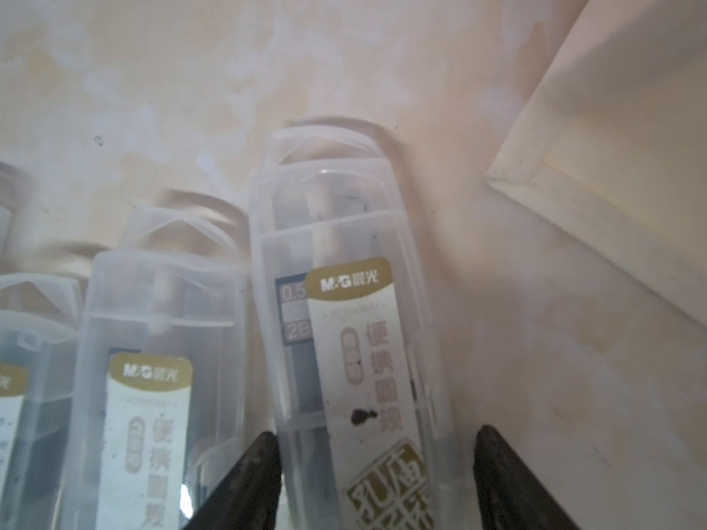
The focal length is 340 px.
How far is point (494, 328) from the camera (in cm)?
10.0
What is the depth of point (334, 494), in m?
0.08
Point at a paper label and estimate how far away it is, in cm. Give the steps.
Location: (148, 381)
Edges: (101, 460), (183, 466)
Size in pixels = √((183 − 101)² + (466 − 460)²) = 82 px
Physical size ≈ 2.2 cm
Distance from the camera = focal length × physical size ÷ size in pixels = 340 × 2.2 ÷ 82 = 9.1 cm
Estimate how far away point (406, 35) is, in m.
0.10
